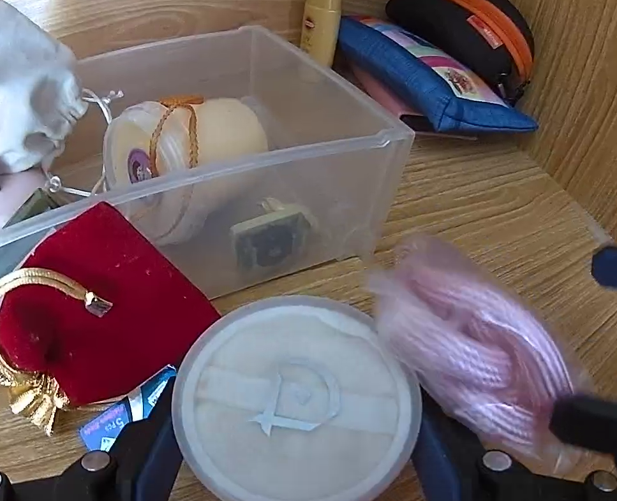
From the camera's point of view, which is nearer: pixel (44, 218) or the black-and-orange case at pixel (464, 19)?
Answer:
Pixel (44, 218).
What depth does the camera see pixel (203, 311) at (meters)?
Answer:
0.148 meters.
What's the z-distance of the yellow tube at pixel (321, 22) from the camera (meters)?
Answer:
0.312 meters.
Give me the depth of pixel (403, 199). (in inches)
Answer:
9.8 inches.
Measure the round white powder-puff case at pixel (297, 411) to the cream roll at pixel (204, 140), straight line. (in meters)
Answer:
0.122 meters.
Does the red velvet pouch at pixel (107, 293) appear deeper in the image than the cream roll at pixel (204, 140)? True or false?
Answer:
False.
